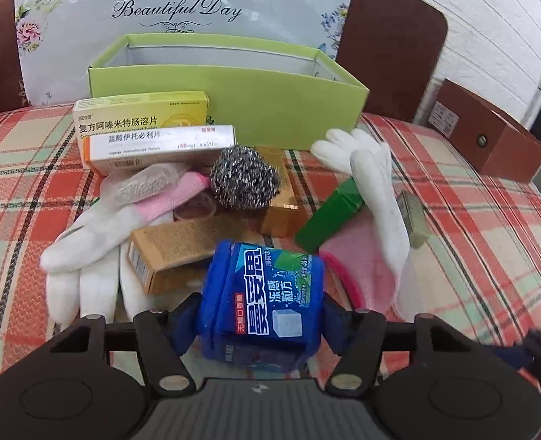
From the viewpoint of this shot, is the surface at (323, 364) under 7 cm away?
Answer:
No.
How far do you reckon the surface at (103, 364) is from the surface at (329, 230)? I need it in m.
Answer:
0.173 m.
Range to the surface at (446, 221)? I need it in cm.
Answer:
31.0 cm.
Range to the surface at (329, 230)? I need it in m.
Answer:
0.207 m.
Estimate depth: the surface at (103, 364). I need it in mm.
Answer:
59 mm.
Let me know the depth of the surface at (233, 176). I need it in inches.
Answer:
7.2 in.
